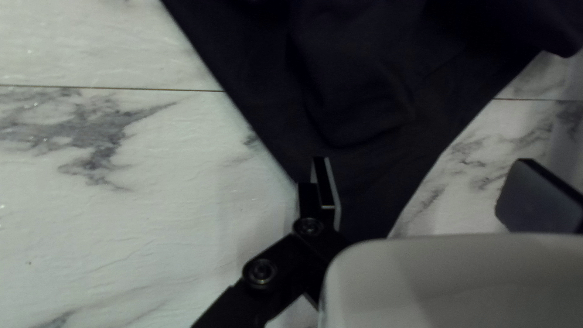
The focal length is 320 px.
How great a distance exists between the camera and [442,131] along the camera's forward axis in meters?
0.245

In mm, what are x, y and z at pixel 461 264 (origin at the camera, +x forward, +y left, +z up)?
(73, -41, -23)

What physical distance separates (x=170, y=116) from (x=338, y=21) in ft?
0.328

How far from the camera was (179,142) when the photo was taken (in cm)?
17.8

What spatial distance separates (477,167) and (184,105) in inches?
11.30

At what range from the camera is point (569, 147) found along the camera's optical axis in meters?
0.397

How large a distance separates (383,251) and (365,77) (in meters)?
0.115

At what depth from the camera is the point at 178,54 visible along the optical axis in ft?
0.548

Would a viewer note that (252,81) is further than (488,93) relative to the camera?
No

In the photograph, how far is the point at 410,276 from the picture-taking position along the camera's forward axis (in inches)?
2.78

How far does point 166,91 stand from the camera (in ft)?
0.553

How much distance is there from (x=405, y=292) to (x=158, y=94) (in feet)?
0.490

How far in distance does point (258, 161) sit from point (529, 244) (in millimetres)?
149

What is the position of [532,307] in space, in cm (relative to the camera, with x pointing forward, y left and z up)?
(6.3, -4.9, -2.8)

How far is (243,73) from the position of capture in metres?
0.175

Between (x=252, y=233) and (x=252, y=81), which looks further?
(x=252, y=233)

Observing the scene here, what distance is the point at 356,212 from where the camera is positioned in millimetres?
227

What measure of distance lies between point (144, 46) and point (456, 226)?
322 mm

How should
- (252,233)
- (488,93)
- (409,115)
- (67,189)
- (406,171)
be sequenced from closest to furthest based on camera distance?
(67,189), (409,115), (252,233), (406,171), (488,93)

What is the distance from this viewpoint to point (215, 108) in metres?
0.183

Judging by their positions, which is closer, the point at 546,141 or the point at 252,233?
the point at 252,233

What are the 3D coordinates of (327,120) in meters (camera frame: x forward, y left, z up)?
(0.186, -0.026, 0.027)

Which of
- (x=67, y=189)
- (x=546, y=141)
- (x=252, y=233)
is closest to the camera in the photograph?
(x=67, y=189)
